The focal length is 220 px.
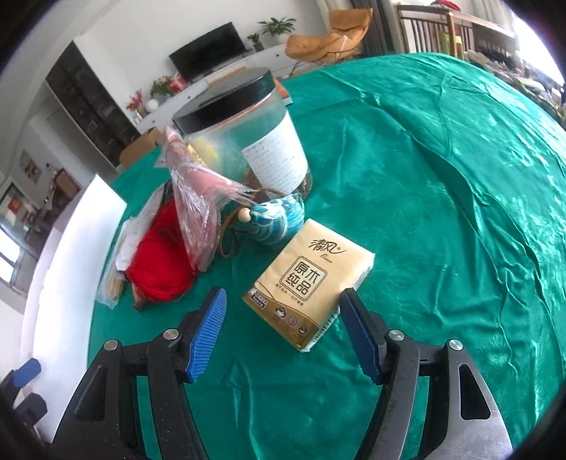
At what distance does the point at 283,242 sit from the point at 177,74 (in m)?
3.00

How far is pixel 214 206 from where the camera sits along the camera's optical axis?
117 millimetres

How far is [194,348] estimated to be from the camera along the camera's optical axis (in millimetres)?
69

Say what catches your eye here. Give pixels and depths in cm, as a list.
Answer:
- black-lidded jar (248, 134): 12.5 cm
- blue patterned pouch (278, 219): 14.2 cm
- tan tissue pack (311, 280): 11.9 cm

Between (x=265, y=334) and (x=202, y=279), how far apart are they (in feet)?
0.25

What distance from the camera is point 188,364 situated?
0.201 feet

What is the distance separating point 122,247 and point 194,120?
158 mm

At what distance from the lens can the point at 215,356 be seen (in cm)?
13.6

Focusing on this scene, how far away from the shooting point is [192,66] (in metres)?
1.95

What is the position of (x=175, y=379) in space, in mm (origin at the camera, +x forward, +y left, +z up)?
(52, 33, -46)

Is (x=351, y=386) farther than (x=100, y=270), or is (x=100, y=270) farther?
(x=100, y=270)

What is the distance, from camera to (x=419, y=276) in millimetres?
117

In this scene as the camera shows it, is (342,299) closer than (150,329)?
Yes

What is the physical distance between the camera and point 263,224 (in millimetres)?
138

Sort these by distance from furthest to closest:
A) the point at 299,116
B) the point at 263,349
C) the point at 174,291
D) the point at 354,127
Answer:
the point at 299,116
the point at 354,127
the point at 174,291
the point at 263,349

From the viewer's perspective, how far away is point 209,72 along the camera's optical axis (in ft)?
6.77

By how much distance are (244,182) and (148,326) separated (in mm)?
178

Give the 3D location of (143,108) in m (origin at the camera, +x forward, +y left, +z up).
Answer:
(2.201, 1.869, 1.723)
